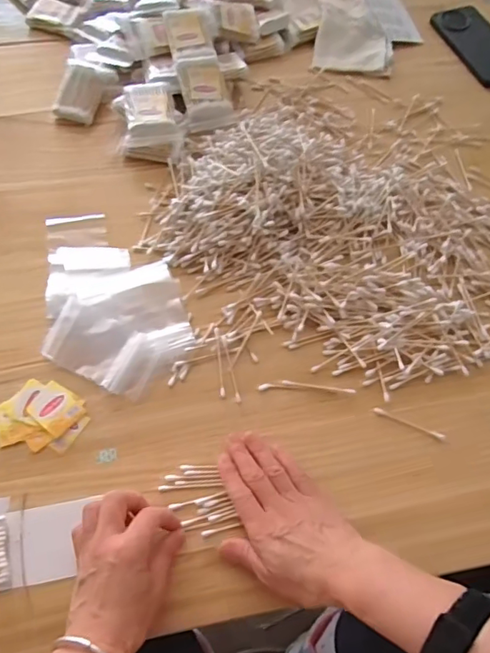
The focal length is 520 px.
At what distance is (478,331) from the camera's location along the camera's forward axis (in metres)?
0.54

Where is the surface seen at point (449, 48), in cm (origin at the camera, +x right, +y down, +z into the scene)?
(28.1, -38.2, 74.9)

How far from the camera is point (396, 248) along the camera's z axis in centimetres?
58.8

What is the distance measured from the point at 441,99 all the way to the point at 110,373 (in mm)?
552

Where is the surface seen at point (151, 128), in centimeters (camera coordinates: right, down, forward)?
(-11.0, -22.9, 61.2)

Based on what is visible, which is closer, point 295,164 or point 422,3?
point 295,164

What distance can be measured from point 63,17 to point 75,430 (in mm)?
599

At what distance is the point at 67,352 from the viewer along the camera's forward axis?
509mm

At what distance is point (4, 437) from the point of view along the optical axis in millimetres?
469

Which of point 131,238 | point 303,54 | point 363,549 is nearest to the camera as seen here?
point 363,549

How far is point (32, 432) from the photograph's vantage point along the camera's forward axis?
47.1 centimetres

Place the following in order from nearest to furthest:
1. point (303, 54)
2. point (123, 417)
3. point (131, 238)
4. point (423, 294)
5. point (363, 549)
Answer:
point (363, 549), point (123, 417), point (423, 294), point (131, 238), point (303, 54)

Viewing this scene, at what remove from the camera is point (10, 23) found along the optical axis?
75.5cm

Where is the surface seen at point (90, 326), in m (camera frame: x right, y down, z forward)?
(-0.157, 0.000, 0.519)

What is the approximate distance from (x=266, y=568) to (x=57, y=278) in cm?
34.7

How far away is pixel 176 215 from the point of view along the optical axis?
57.8cm

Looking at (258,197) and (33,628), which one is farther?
(258,197)

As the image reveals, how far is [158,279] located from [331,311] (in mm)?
183

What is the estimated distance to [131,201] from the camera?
0.63 metres

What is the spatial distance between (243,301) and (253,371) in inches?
3.07

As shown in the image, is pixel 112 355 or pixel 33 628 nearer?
pixel 33 628

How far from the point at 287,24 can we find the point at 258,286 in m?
0.41

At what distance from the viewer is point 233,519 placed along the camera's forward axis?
0.44m
